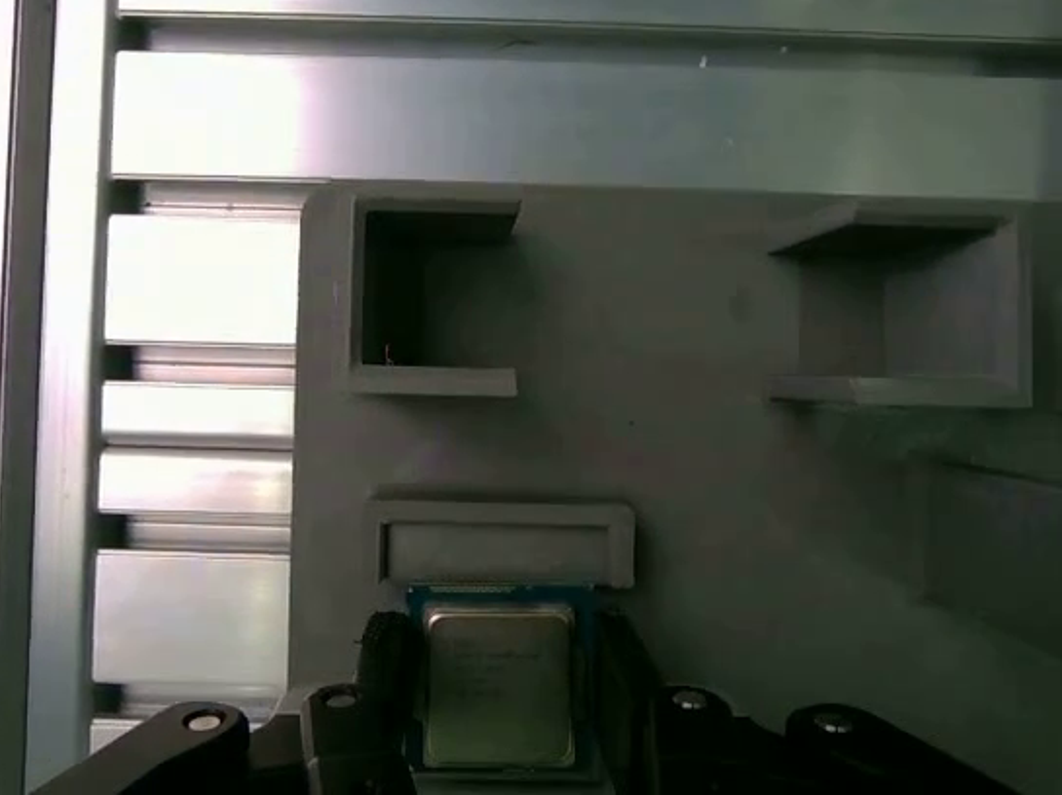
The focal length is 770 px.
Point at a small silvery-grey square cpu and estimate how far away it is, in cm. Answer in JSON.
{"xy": [501, 659], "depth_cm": 14.5}
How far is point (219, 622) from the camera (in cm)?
18.2
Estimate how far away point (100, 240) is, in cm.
18.5
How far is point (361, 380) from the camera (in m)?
0.137
